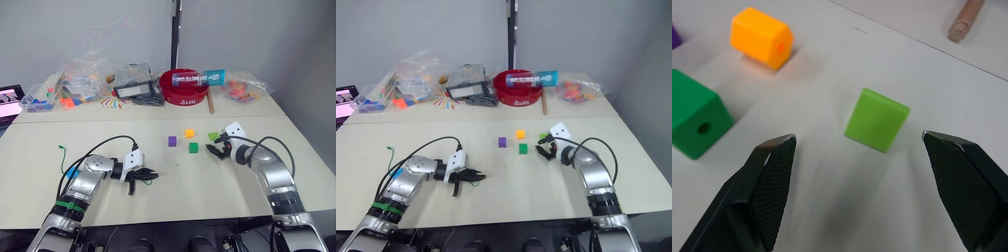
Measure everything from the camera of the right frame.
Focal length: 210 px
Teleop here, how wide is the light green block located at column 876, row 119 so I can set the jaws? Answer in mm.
27 millimetres

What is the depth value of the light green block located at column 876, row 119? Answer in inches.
4.4 inches

